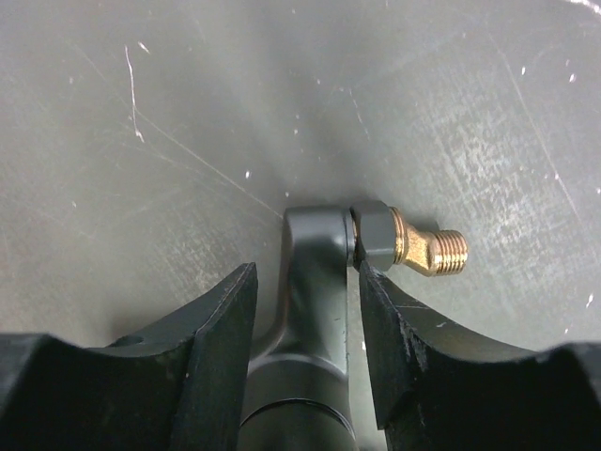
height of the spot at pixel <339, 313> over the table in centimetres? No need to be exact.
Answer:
roughly 3 centimeters
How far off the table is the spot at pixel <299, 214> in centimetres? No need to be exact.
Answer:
roughly 3 centimeters
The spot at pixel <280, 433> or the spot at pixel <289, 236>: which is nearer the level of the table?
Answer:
the spot at pixel <289, 236>
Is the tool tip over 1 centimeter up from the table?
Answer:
yes
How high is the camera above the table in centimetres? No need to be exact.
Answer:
roughly 17 centimeters
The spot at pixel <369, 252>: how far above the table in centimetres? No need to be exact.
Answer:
roughly 3 centimeters
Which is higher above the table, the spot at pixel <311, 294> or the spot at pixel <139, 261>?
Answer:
the spot at pixel <311, 294>
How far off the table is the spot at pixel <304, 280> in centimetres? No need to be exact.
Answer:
roughly 4 centimeters
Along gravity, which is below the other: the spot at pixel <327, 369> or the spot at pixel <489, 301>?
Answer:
the spot at pixel <489, 301>
